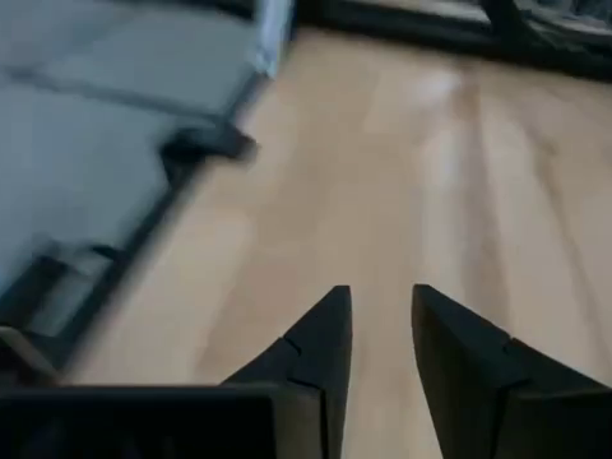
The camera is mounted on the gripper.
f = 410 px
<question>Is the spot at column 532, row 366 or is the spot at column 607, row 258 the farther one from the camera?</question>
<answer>spot at column 607, row 258</answer>
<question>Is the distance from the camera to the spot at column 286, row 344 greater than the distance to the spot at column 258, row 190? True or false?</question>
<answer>false</answer>
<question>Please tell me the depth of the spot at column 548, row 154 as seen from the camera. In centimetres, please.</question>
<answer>29.7</answer>
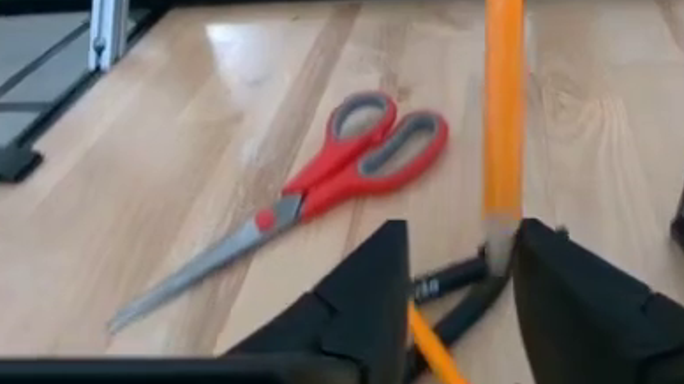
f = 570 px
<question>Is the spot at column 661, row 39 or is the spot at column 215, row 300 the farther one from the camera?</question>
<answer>spot at column 661, row 39</answer>
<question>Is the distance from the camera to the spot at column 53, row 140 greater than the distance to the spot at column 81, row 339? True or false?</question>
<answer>true</answer>
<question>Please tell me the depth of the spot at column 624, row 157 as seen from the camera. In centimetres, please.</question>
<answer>28.0</answer>
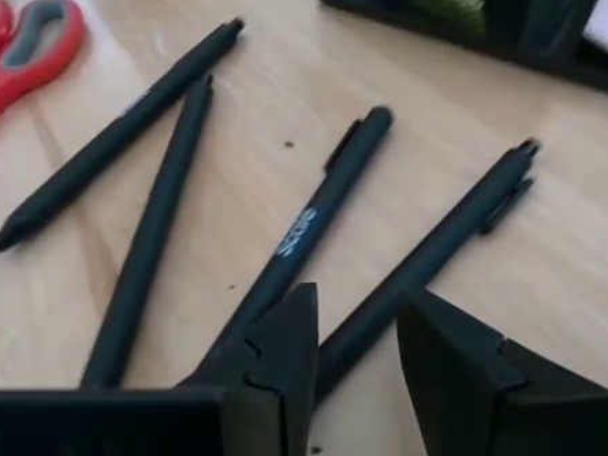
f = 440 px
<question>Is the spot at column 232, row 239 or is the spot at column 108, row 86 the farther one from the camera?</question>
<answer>spot at column 108, row 86</answer>
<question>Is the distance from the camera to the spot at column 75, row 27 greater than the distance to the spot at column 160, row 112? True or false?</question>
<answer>true</answer>
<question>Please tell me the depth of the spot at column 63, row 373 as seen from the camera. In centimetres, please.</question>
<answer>12.1</answer>
